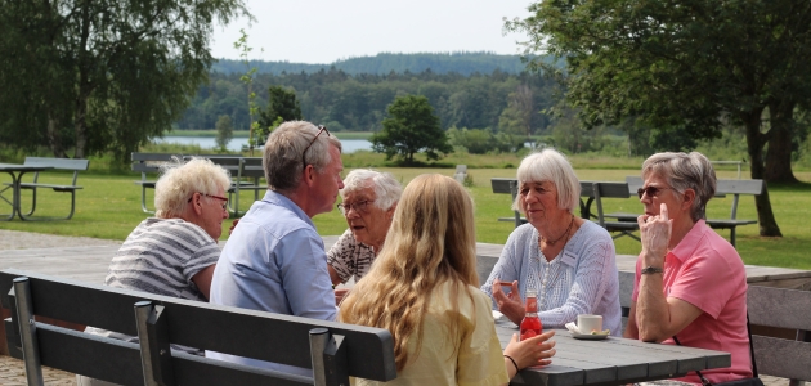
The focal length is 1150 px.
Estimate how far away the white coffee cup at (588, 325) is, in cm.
420.7
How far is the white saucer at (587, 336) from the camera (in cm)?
419.9
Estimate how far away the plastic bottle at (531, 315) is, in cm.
390.0
